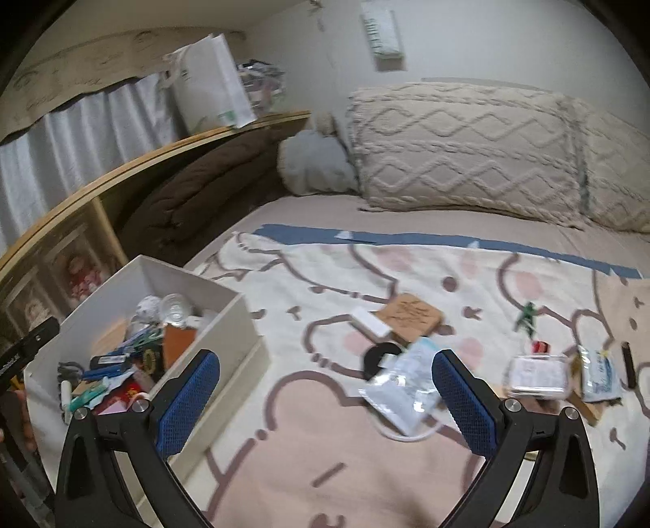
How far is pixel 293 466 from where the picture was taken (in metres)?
0.185

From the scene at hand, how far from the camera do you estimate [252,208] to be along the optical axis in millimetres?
772

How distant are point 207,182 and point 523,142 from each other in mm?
823

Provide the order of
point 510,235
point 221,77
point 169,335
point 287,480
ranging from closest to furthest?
point 287,480 → point 169,335 → point 510,235 → point 221,77

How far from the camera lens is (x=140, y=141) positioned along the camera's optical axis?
62.3 centimetres

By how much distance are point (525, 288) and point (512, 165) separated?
38.7cm

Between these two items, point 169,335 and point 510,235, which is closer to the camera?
point 169,335

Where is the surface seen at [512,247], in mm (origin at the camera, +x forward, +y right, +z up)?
(328, 302, 53)

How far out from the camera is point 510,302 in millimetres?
272

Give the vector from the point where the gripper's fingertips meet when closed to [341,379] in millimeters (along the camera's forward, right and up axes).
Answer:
(133, 14, -73)

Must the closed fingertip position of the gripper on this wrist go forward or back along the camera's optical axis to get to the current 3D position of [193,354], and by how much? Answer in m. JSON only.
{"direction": "forward", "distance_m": 0.057}

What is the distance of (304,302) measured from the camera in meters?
0.379

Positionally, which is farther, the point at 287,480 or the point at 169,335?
the point at 169,335

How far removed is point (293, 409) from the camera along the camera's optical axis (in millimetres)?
242

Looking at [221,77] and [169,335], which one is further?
[221,77]

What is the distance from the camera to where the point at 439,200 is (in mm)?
571

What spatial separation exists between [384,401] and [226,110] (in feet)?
2.813

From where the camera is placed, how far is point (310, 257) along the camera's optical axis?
45.7cm

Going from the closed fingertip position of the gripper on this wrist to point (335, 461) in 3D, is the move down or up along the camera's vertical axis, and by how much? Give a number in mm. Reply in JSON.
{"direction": "down", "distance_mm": 129}

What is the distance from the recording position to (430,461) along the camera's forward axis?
16.5 centimetres

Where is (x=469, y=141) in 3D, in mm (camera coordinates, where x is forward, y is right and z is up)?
(476, 351, 341)

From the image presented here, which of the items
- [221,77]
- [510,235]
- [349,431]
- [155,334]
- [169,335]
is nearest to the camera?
[349,431]

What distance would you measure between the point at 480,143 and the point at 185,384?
69.0 cm

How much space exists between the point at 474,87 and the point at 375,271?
1.952 ft

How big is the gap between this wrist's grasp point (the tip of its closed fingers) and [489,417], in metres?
0.087

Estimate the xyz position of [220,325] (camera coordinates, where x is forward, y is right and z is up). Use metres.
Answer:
(0.213, -0.097, -0.042)

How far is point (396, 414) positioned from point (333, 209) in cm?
59.4
